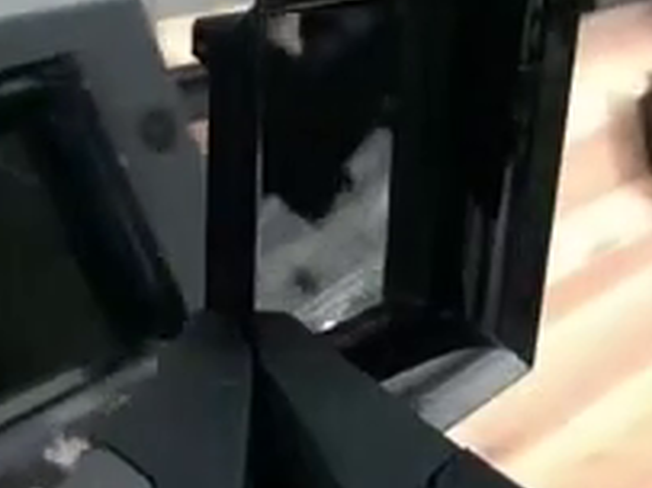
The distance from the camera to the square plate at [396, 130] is 139 mm.
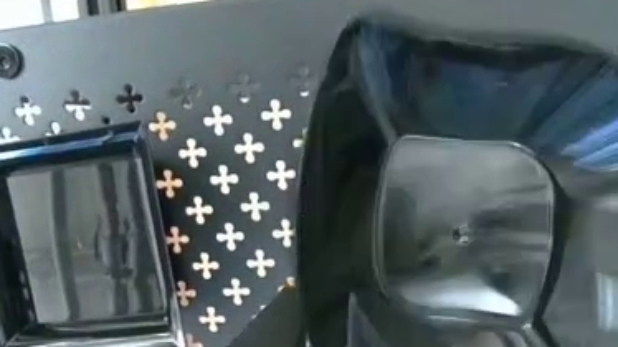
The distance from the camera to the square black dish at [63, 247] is 151 mm.
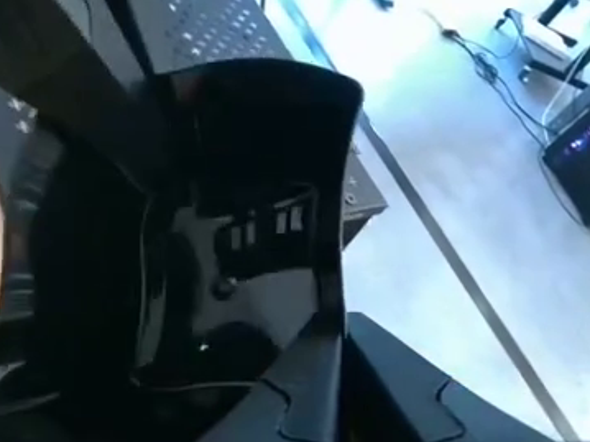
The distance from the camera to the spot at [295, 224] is 125 mm.
